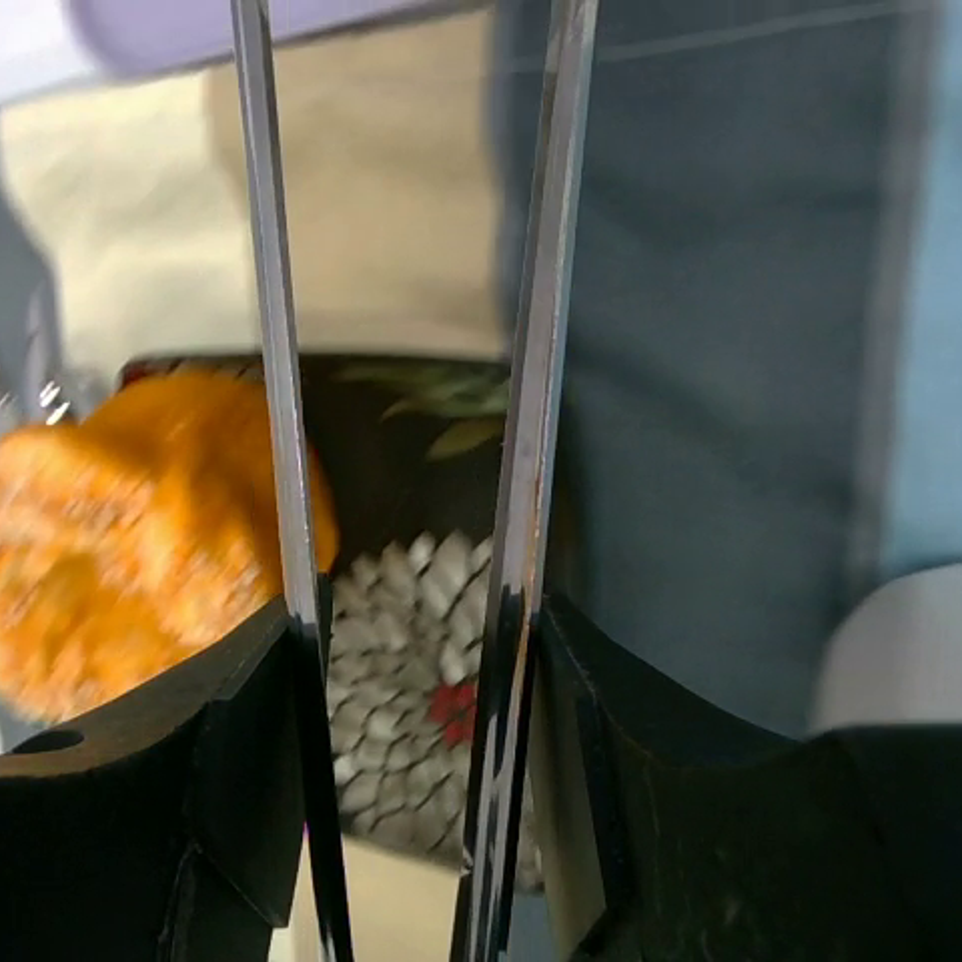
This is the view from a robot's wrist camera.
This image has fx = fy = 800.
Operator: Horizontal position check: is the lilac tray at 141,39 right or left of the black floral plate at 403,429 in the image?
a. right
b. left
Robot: b.
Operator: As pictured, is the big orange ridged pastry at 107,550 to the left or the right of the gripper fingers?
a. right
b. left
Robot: b.
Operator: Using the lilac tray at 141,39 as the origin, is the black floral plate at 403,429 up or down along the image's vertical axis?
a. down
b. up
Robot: a.
